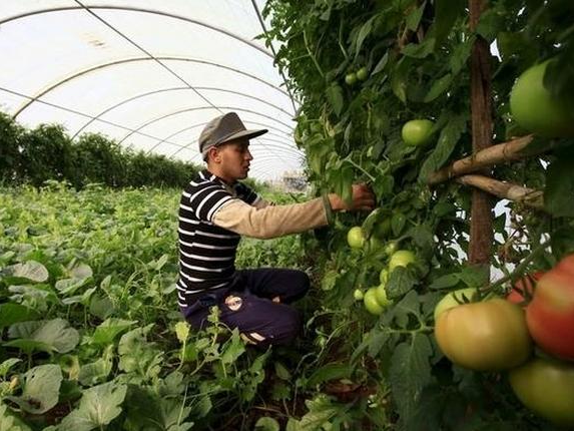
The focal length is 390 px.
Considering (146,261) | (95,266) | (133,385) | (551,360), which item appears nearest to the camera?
(551,360)

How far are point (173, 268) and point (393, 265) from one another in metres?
1.97

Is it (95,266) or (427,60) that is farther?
(95,266)

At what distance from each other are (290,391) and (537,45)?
58.4 inches

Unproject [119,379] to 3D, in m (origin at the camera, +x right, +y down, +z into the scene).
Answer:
(-0.52, 0.51, 1.18)

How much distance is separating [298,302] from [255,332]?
93cm

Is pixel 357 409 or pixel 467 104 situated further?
pixel 357 409

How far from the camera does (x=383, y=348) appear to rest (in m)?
0.91

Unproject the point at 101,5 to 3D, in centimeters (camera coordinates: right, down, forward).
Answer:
(-293, -332, 596)

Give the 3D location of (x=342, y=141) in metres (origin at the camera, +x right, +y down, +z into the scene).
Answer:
(0.24, -0.33, 1.81)

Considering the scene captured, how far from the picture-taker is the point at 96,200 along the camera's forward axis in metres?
5.16

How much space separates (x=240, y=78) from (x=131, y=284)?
8.51 m

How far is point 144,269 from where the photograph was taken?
2396 millimetres

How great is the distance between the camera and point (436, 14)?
1.78 ft

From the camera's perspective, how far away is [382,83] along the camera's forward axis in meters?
1.32

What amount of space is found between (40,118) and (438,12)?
11.2m

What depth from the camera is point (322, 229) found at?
7.22 ft

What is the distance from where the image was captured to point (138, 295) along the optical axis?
80.8 inches

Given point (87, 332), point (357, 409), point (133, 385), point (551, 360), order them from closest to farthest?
point (551, 360) → point (133, 385) → point (357, 409) → point (87, 332)

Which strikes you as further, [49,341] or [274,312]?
[274,312]

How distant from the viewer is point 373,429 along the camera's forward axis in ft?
4.37

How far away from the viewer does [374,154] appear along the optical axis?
1341 millimetres

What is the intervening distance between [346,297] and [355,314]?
235 millimetres
